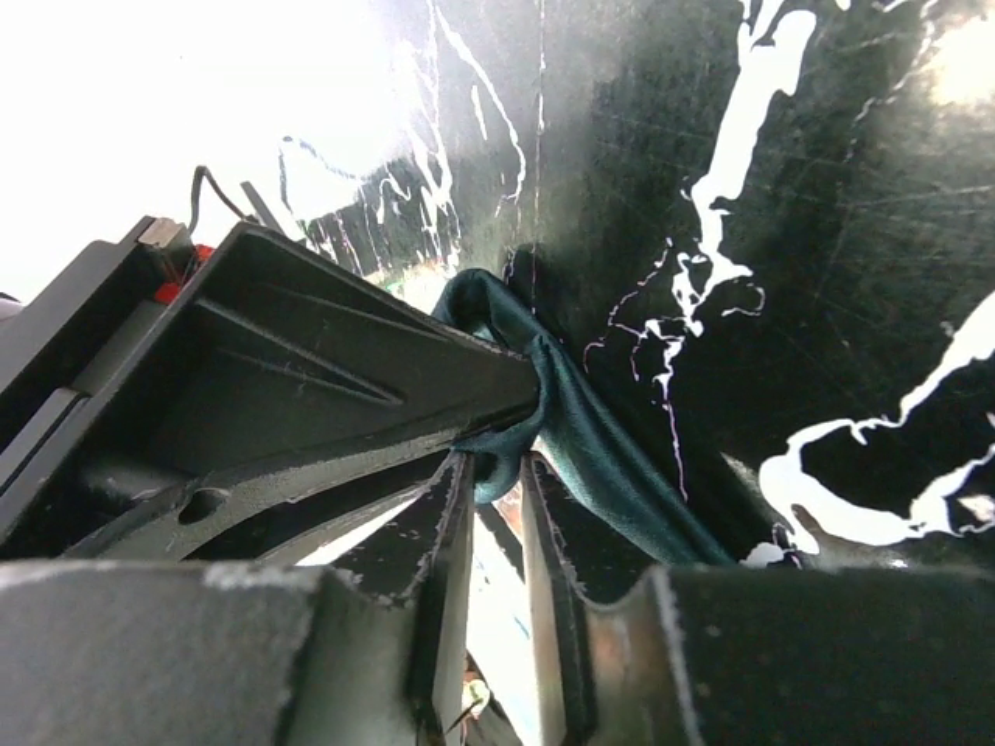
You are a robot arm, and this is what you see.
(1) How big is the sideways gap from the hand to the fabric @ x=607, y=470, and which way? Roughly is fine.
Solution: 26 mm right
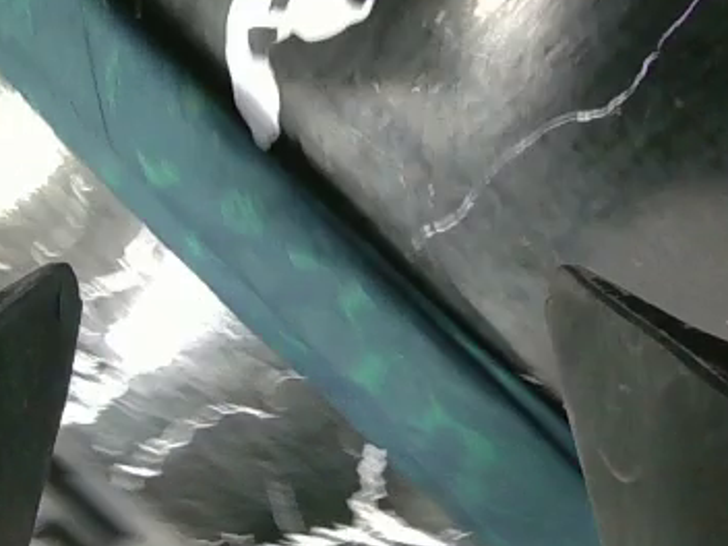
(2) How big is the sideways gap from the hand to the fabric @ x=474, y=437, and which way? Roughly is fine.
Solution: 39 mm right
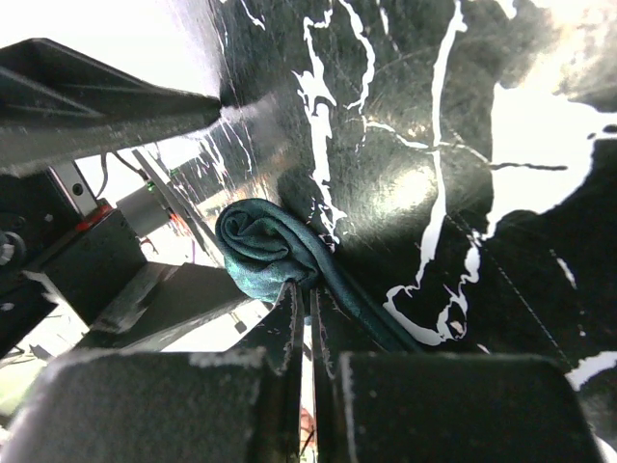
(3) How big is the sideways gap from the hand to the fabric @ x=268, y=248, and which way? Roughly is fine.
Solution: 14 mm left
